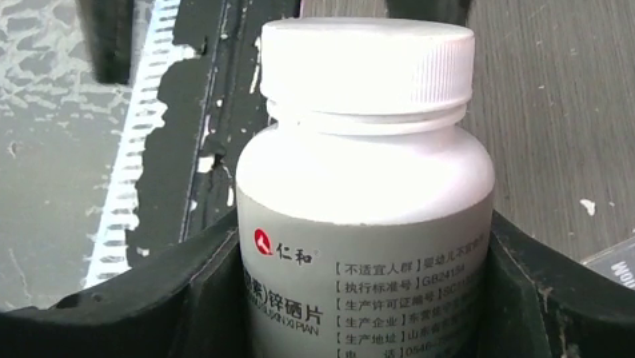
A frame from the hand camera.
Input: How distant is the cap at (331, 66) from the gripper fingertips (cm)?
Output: Straight-line range from the fingertips to the cap at (331, 66): 7.2 centimetres.
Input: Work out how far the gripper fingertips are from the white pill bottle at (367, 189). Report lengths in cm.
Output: The separation between the fingertips and the white pill bottle at (367, 189) measures 6.6 centimetres.
